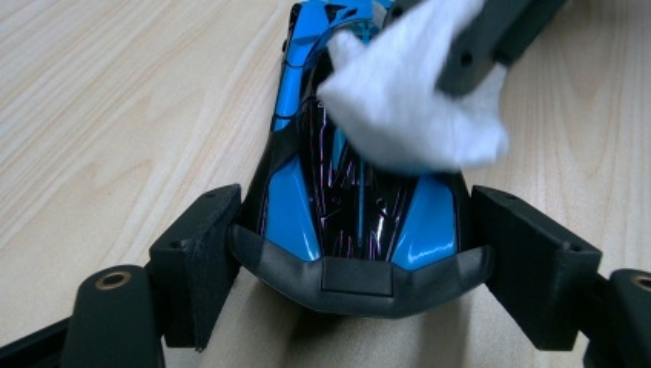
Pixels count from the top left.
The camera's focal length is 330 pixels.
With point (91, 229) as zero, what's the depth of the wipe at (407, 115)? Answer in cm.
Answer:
Roughly -5.1 centimeters
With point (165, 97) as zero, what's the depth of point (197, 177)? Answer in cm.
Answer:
Roughly -2.1 centimeters
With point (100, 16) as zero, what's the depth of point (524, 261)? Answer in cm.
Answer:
Roughly -11.5 centimeters
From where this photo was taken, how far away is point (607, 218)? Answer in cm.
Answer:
Roughly 12.0 centimeters
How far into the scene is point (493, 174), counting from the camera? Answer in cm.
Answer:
Roughly 13.0 centimeters
